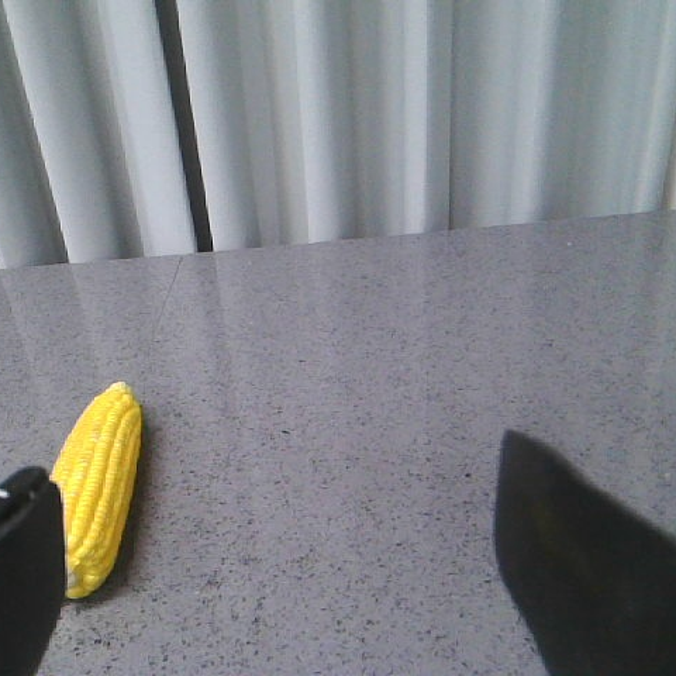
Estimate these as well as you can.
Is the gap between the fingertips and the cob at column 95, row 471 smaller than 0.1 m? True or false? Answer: False.
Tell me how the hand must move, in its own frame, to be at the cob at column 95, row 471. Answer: Left 0.105 m, down 0.148 m, forward 0.244 m.
